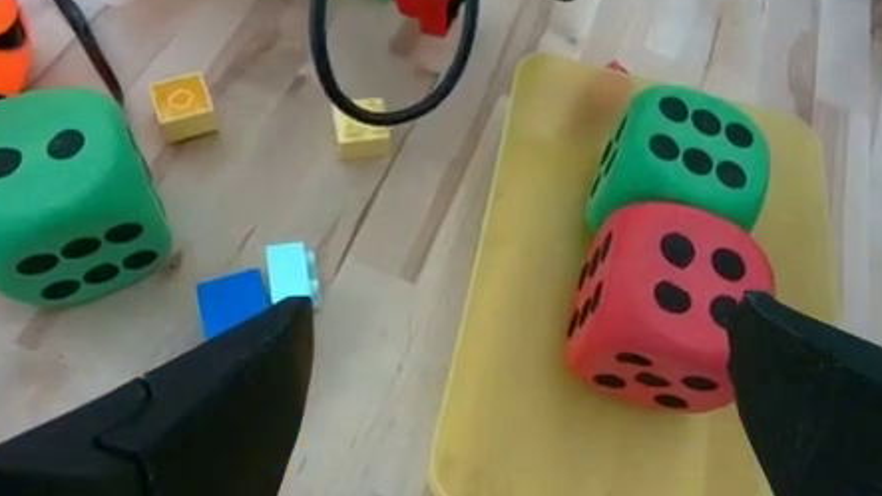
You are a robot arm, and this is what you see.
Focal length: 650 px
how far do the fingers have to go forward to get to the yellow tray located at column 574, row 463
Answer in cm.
around 17 cm
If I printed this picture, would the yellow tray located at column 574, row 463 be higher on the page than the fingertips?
no
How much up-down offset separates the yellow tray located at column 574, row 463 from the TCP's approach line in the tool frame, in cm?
down by 18 cm
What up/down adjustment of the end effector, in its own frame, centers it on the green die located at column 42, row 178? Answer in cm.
down by 3 cm
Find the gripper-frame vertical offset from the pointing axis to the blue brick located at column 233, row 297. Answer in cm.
down by 10 cm
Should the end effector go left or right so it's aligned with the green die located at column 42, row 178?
left
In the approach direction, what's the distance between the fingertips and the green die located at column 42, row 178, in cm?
around 17 cm
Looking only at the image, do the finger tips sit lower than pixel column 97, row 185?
yes
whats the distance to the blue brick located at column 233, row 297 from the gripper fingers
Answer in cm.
around 24 cm
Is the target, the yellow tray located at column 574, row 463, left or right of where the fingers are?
right
